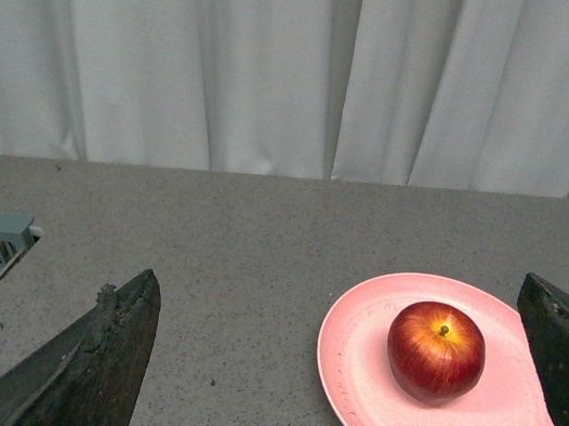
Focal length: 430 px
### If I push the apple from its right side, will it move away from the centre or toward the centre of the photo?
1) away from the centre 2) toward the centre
2)

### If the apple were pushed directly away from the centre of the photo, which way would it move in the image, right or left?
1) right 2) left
1)

